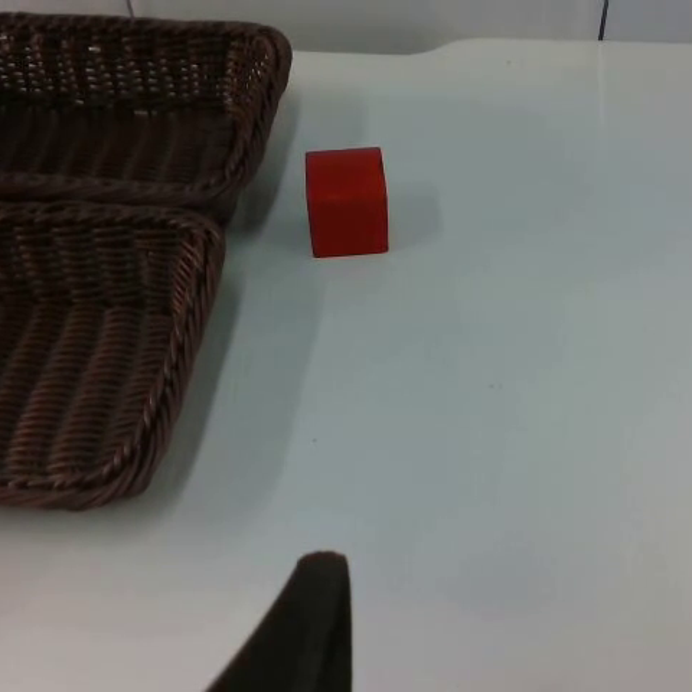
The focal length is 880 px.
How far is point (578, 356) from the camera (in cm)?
51.2
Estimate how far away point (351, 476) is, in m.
0.463
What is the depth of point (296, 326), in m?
0.535
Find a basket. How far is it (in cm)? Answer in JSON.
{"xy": [69, 309], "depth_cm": 53.3}
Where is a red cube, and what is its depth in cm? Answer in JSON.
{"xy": [346, 180], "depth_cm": 54.5}
